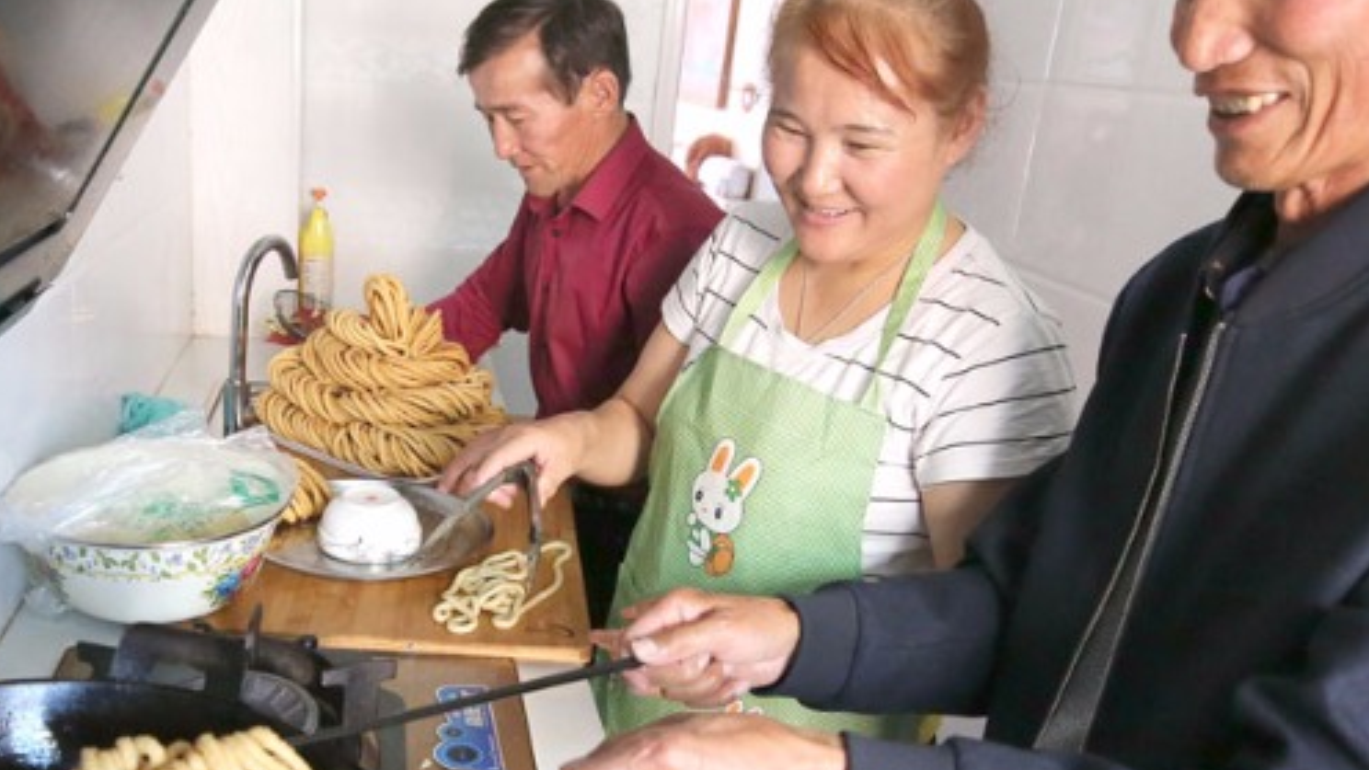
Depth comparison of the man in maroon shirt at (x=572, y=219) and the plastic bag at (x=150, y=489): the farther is the man in maroon shirt.
